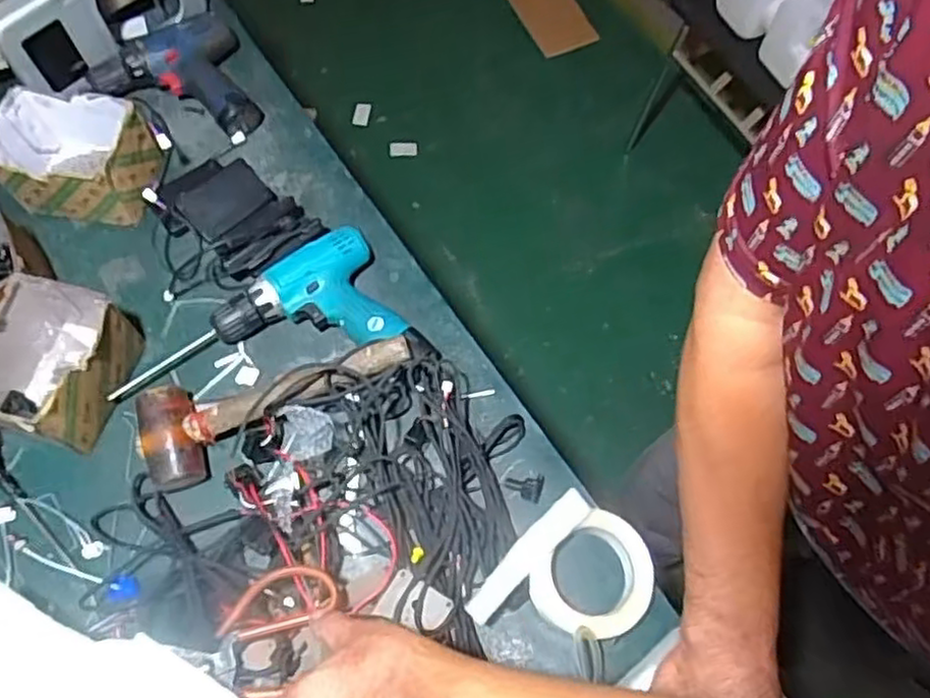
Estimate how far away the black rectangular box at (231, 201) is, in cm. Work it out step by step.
Edge pixels: (189, 224), (257, 174)
True span ≈ 9.9 cm
Span in pixels = √((257 - 189)² + (224 - 174)²) = 84 px
Focal length ≈ 710 px
Distance = focal length × true span / span in pixels = 710 × 9.9 / 84 = 83.7 cm
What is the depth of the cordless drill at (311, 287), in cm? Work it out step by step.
Edge pixels: (210, 323), (408, 324)
True span ≈ 21.6 cm
Span in pixels = √((408 - 210)² + (324 - 323)²) = 198 px
Distance = focal length × true span / span in pixels = 710 × 21.6 / 198 = 77.5 cm
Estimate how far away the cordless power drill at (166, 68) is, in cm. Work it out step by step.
Edge pixels: (90, 68), (255, 130)
True span ≈ 22.0 cm
Span in pixels = √((255 - 90)² + (130 - 68)²) = 176 px
Distance = focal length × true span / span in pixels = 710 × 22.0 / 176 = 88.8 cm
